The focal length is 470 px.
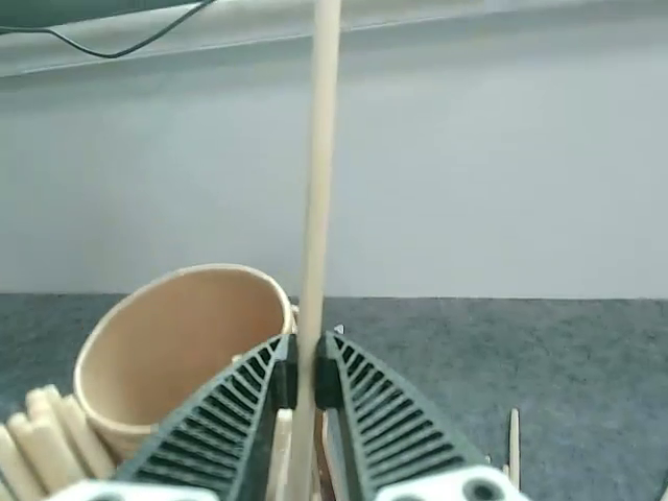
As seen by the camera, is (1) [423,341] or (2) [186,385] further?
(1) [423,341]

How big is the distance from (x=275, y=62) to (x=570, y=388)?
327 mm

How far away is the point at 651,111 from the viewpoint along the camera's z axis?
1.065 feet

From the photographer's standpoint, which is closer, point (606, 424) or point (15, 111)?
point (606, 424)

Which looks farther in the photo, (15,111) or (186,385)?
(15,111)

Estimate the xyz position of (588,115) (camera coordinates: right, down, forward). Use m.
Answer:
(0.172, -0.096, 0.334)

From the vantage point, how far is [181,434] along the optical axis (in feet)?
0.284

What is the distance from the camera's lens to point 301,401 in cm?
11.6

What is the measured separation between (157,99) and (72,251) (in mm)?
229

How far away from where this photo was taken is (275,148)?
405 millimetres

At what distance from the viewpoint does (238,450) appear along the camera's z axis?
84 mm

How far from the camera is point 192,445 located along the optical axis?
84 millimetres

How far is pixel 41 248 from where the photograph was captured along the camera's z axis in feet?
1.776

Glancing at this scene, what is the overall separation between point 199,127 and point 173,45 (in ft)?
0.223

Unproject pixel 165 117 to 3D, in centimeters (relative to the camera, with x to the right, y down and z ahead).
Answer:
(-15.8, -11.8, 41.7)

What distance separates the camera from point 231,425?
0.291 ft

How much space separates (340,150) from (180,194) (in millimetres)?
172

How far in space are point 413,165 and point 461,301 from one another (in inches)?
5.44

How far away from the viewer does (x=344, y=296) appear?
0.466 m

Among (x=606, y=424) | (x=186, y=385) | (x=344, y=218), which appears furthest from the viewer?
(x=344, y=218)

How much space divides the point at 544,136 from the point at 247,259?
29.3cm

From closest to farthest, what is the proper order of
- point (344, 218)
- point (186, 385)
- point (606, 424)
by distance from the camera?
1. point (186, 385)
2. point (606, 424)
3. point (344, 218)

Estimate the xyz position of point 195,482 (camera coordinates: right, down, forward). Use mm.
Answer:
(-24, 37, 76)
